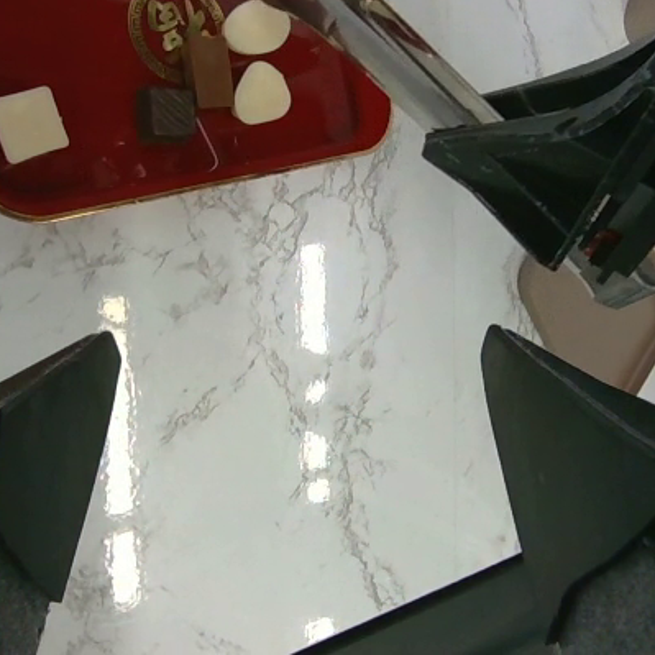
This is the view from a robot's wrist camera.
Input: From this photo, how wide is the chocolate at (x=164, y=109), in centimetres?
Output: 2.8 centimetres
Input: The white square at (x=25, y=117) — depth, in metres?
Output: Somewhere near 0.272 metres.
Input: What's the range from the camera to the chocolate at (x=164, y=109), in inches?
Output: Estimated at 12.2 inches.
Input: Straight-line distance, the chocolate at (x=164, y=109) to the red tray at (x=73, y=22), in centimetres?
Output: 5.8 centimetres
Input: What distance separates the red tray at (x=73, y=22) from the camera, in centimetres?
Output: The red tray at (x=73, y=22) sits about 30.0 centimetres away.
